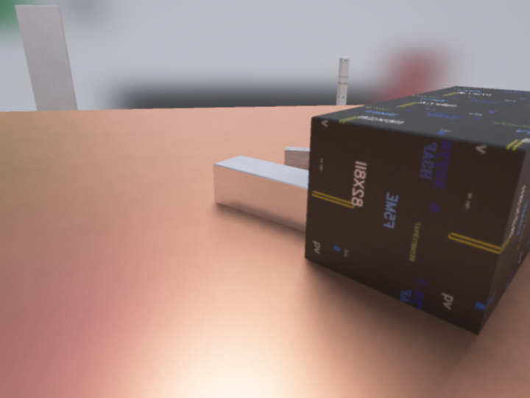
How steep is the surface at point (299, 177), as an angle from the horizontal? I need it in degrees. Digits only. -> 0
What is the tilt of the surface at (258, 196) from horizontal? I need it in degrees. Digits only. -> 90
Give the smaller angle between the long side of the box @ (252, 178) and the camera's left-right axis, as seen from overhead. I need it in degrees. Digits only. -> 38
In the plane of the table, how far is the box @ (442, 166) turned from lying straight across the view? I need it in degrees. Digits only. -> 47
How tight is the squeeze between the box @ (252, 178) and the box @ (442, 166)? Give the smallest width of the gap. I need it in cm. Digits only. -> 0.9
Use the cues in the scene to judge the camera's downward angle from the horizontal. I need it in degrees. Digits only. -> 22
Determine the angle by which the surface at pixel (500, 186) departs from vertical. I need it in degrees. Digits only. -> 0
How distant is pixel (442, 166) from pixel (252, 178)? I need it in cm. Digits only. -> 13.3
